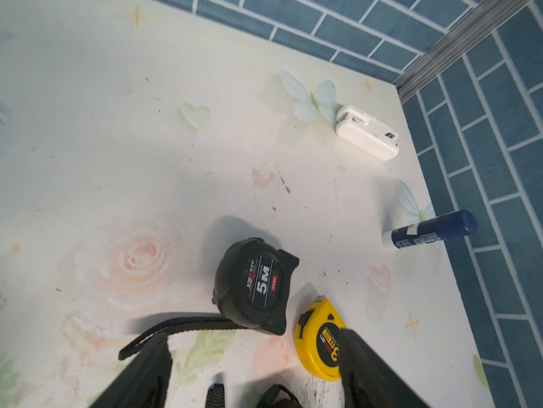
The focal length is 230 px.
> Which way should you move, and how far in each direction, so you point directly at the white case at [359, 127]? (in mm)
156 millimetres to the right, 35 millimetres up
> From the wrist camera view, is the yellow tape measure on the gripper's left side?
no
> Does the blue tube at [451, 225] lie closer than 160 millimetres to the tips of the claw?
no
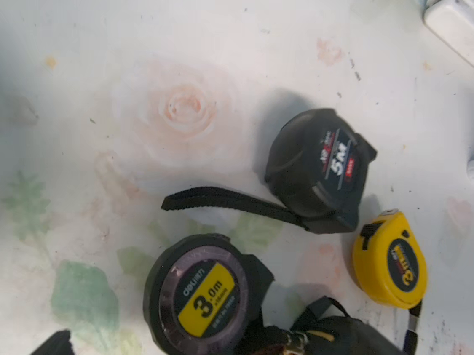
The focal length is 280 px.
> Which way should you move, and how far in each direction, so you point directly at the small white case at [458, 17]? (in mm)
262 millimetres to the right, 95 millimetres up
> Does the black tape measure at [208, 282] lie closer than 20 millimetres to the tips of the claw?
no
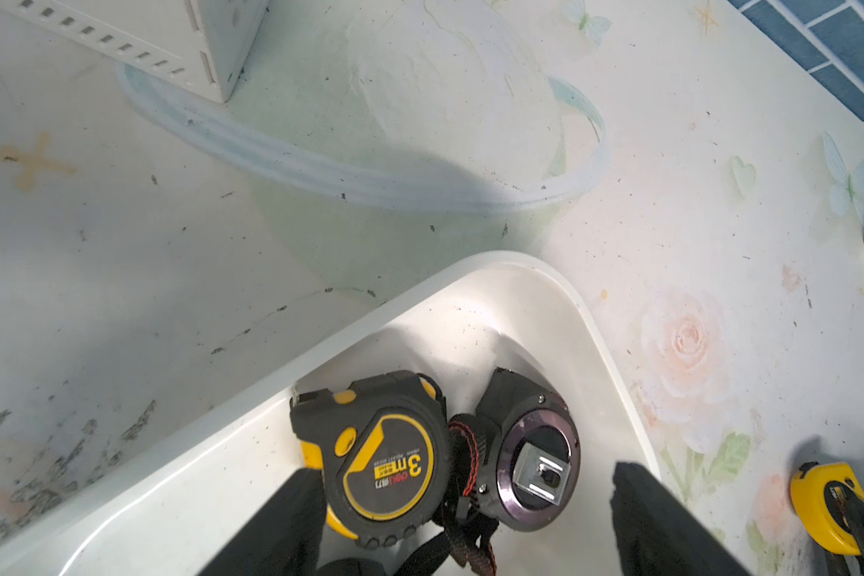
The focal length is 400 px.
> Does the black tape measure at [371, 431] lie closer than 38 millimetres to the tips of the claw?
no
